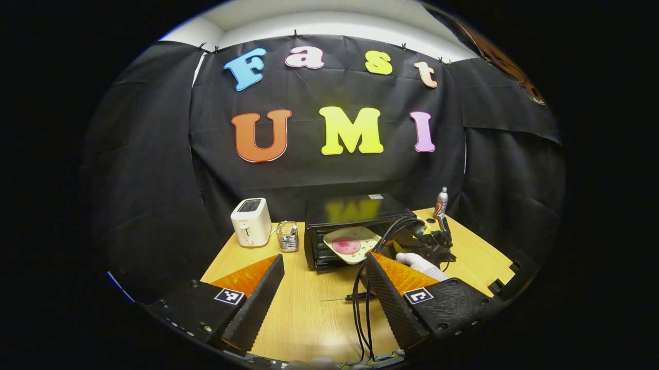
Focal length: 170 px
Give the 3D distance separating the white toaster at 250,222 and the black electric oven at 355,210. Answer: 35.9 centimetres
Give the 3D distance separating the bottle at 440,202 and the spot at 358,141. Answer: 55.5 centimetres
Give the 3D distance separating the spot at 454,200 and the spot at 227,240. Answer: 159.9 centimetres
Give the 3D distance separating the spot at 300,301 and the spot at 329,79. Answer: 108.0 centimetres
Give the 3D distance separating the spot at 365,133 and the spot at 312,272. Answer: 77.2 centimetres
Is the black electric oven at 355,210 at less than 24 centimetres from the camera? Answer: no
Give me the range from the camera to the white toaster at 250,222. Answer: 52.2 centimetres
